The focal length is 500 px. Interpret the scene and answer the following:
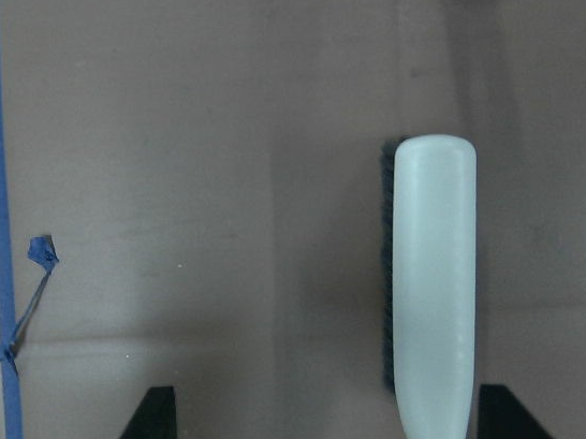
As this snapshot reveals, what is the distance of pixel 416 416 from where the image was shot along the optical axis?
23.7cm

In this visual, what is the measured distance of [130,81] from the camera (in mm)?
291

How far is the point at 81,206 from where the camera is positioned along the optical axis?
0.292 metres

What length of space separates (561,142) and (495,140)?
3.9 centimetres

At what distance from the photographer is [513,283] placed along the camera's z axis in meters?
0.292

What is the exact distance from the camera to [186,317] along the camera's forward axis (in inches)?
11.51

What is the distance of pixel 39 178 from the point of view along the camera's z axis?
29.2cm

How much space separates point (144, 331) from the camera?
29.3 cm

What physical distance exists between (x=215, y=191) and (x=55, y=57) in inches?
4.82

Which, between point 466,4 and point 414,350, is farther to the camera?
point 466,4

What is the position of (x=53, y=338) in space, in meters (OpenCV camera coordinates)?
(-0.141, 0.070, 0.293)

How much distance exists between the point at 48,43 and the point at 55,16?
16 millimetres

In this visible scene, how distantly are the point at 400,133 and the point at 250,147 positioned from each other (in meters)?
0.088

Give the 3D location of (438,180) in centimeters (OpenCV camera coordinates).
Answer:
(6.7, -1.8, 23.0)

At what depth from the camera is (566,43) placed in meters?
0.290

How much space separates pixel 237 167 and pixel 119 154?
7.0 centimetres

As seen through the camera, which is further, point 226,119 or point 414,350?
point 226,119

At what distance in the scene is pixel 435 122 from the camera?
0.291 metres

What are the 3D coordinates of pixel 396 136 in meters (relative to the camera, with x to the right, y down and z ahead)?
(0.061, -0.048, 0.292)

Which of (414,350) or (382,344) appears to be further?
(382,344)

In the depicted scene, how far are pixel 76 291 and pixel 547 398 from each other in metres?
0.284
